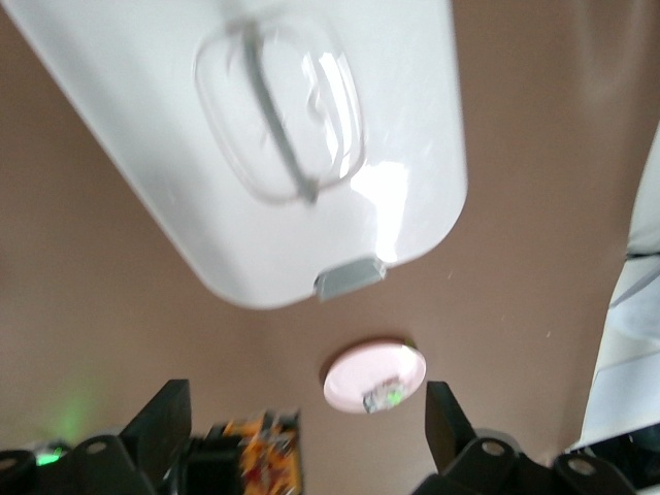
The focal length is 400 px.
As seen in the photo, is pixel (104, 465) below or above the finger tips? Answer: below
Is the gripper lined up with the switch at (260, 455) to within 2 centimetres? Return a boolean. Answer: false
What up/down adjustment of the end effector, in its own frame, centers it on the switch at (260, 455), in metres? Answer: 0.036 down
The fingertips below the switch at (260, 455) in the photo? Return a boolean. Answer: false
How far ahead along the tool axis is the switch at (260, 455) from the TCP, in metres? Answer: 0.021
